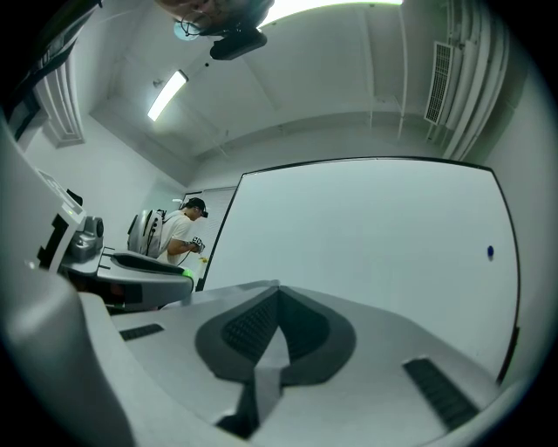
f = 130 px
(1) So how far is the surface at x=172, y=183 from the surface at x=302, y=238? Round it.
Solution: About 398 centimetres apart.
(2) Tell me which of the surface at x=302, y=238 and the surface at x=172, y=183 sits nearer to the lens.
Solution: It's the surface at x=302, y=238.
(3) The surface at x=308, y=197 is how far from the camera? Round it.
Solution: About 44 centimetres.
(4) Does the surface at x=195, y=146 lie farther from the camera than the surface at x=354, y=111?
Solution: Yes
(5) What distance is the surface at x=323, y=227 from the camera at? Round it.
Solution: It's about 37 centimetres away.
